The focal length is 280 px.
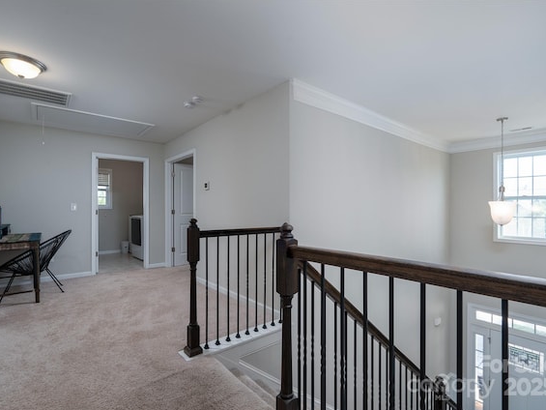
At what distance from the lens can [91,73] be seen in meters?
2.64

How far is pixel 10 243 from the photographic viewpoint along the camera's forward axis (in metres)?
3.16

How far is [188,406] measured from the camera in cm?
163

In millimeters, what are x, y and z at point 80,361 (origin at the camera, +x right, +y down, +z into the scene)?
(-1411, 1145, 2060)

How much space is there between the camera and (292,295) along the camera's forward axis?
140 cm

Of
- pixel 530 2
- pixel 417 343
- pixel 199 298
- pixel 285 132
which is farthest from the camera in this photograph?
pixel 417 343

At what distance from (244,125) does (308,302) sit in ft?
7.11

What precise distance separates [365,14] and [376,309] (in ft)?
11.0

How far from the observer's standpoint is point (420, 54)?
2415mm

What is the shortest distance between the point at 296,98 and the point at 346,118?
88 centimetres

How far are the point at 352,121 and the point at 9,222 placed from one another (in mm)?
4985

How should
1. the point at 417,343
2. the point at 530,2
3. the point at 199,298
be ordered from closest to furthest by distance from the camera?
the point at 530,2 → the point at 199,298 → the point at 417,343

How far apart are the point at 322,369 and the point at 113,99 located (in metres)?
3.45

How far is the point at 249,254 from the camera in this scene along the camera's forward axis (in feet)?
10.8

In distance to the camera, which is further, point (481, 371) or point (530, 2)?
point (481, 371)

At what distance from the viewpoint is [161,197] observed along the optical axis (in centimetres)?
534

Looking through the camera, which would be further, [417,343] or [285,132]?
[417,343]

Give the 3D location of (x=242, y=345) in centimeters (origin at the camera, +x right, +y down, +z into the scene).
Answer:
(-26, 117, 237)

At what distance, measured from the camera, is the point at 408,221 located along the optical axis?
177 inches

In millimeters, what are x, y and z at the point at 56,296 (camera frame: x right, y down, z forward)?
(-2719, 1147, 3524)

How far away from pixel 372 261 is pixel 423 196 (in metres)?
4.43

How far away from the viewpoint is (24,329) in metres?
2.58

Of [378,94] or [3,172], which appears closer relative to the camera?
[378,94]
